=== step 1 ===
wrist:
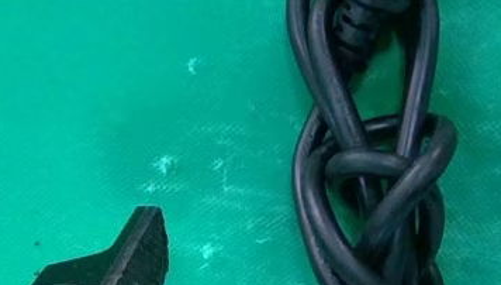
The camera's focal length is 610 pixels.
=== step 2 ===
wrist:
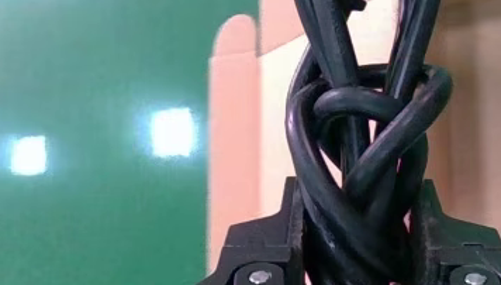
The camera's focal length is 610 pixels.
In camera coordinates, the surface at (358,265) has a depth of 136mm.
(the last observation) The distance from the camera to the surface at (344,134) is 148mm.
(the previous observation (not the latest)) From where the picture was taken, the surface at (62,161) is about 180mm away.
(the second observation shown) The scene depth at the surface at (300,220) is 140mm.
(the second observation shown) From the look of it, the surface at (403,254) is 140mm from the camera.
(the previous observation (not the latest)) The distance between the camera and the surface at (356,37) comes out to 152mm.
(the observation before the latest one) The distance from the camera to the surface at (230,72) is 171mm.
